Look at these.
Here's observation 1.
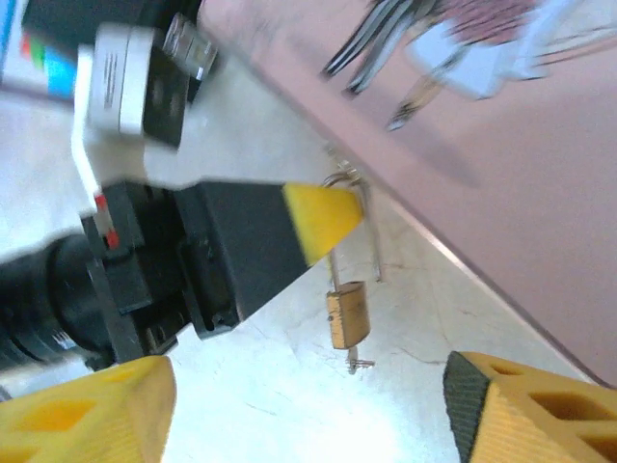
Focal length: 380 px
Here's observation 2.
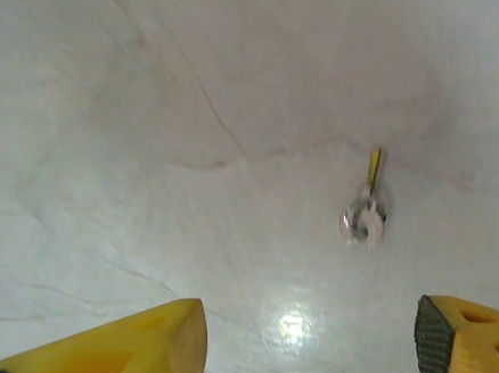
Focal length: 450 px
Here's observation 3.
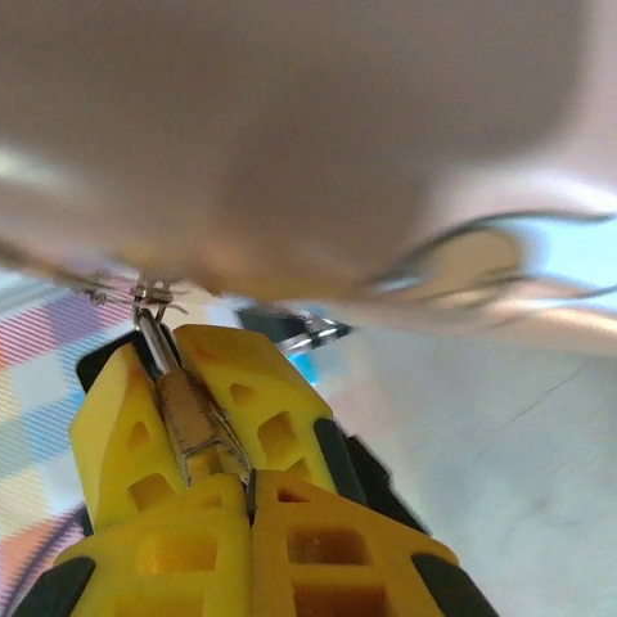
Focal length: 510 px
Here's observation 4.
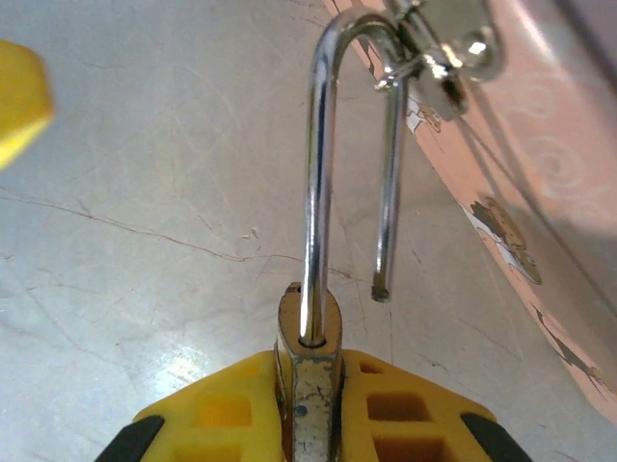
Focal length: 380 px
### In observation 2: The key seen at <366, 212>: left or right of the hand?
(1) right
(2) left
(1) right

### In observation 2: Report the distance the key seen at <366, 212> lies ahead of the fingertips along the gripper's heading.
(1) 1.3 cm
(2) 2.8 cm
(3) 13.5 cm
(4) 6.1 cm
(4) 6.1 cm

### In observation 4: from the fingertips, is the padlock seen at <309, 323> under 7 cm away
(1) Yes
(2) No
(1) Yes

